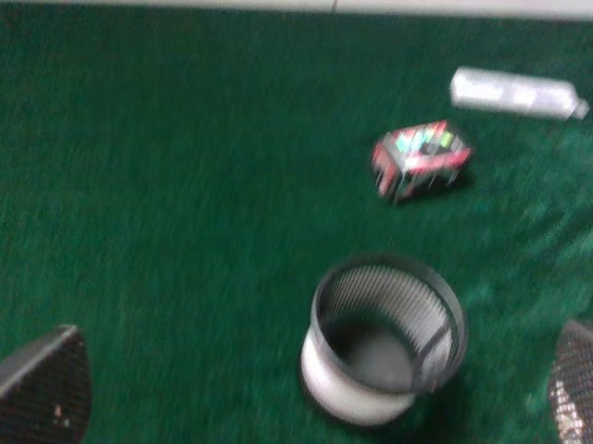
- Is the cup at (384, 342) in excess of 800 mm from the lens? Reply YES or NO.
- NO.
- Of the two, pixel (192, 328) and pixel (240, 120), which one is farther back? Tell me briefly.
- Pixel (240, 120), by depth.
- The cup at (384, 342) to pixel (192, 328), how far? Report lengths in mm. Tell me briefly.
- About 134 mm, straight-line.
